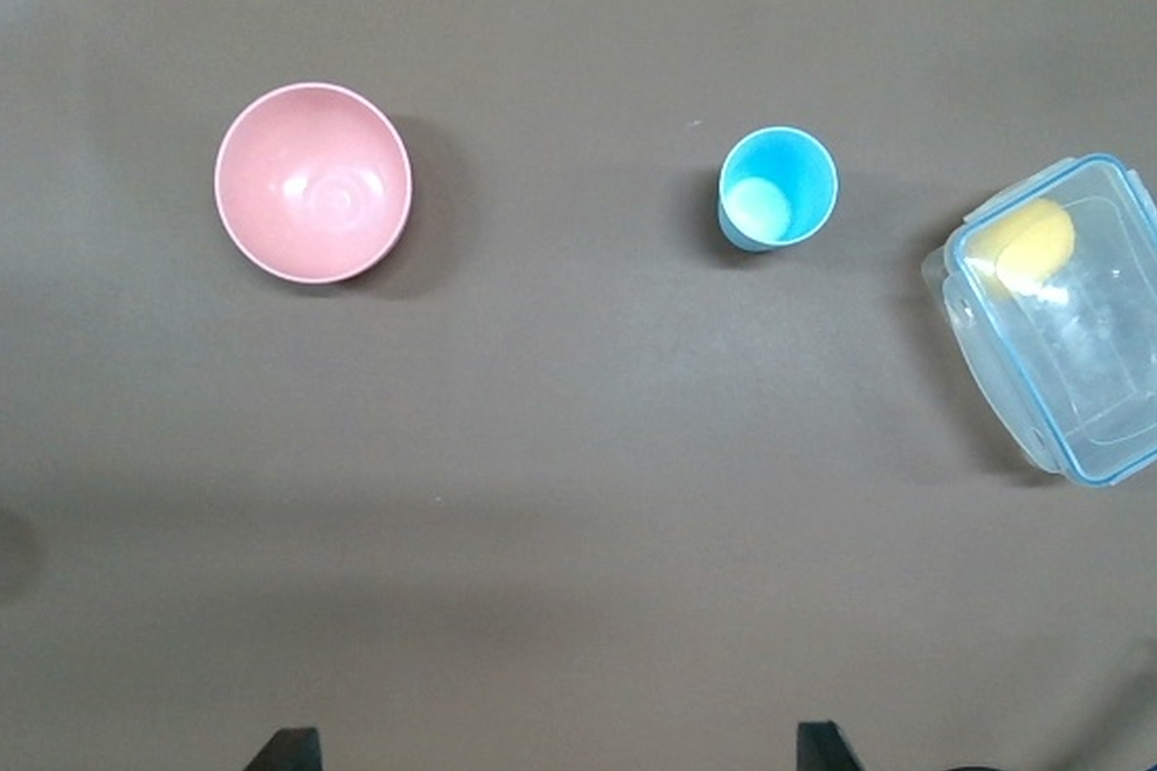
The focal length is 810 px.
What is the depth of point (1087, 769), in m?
0.627
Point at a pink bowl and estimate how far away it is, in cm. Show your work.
Pixel: (311, 182)
Edge pixels: (313, 84), (313, 282)
Size in pixels = 282 − 84 = 198 px
Actual size ≈ 13.3 cm
Depth = focal length × actual size / size in pixels = 810 × 13.3 / 198 = 54.4 cm
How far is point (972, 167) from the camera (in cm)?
59.8
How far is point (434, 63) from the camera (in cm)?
58.9
